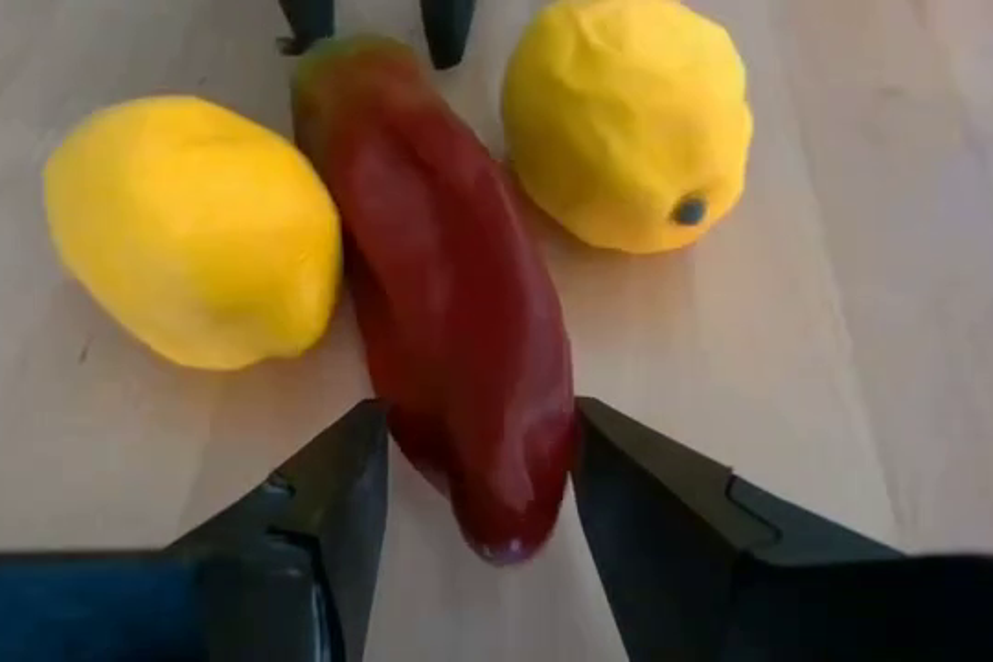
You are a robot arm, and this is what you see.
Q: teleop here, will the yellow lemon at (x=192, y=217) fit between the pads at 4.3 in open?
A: yes
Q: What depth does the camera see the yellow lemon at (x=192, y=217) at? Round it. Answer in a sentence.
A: The range from the camera to the yellow lemon at (x=192, y=217) is 10 cm.
